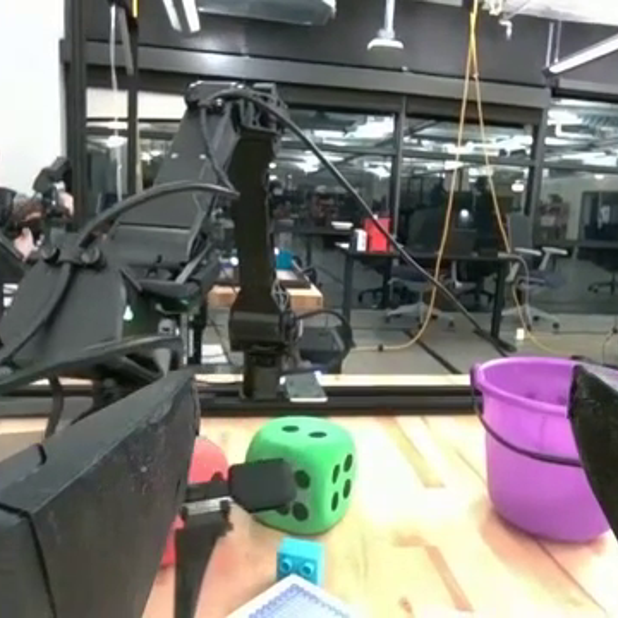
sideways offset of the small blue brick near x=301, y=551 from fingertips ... Left 1.6in
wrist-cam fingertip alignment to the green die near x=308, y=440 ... Left 1.6in, down 8.8in
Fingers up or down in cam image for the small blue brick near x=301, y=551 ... Down
